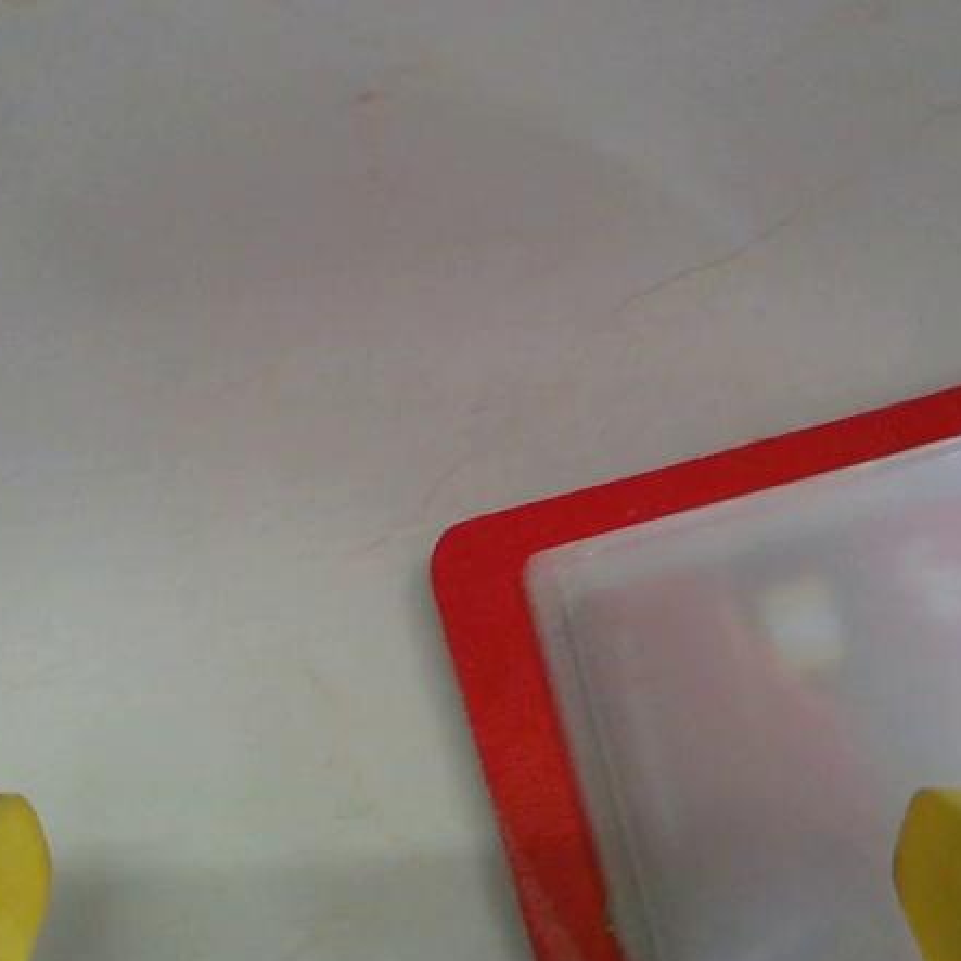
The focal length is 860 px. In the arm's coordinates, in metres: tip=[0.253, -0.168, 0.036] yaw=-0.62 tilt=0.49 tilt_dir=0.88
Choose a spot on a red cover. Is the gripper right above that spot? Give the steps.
Red cover: at (480, 554)
Where the gripper would land: (462, 784)
Error right in the picture ~ 0.004 m
Error up in the picture ~ 0.031 m
Picture right, in the arm's axes = (cos(yaw), sin(yaw)) = (cos(-0.62), sin(-0.62)) = (0.814, -0.581)
Picture up, in the arm's axes = (-sin(yaw), cos(yaw)) = (0.581, 0.814)
Move = error right * picture right + error up * picture up = 0.004 * (0.814, -0.581) + 0.031 * (0.581, 0.814) = (0.021, 0.023) m
Target = tip + move = (0.253, -0.168) + (0.021, 0.023) = (0.274, -0.145) m
Length of the move = sqrt(0.021**2 + 0.023**2) = 0.031 m
Lined up (within 0.02 m)? 0.031 >= 0.02, so no
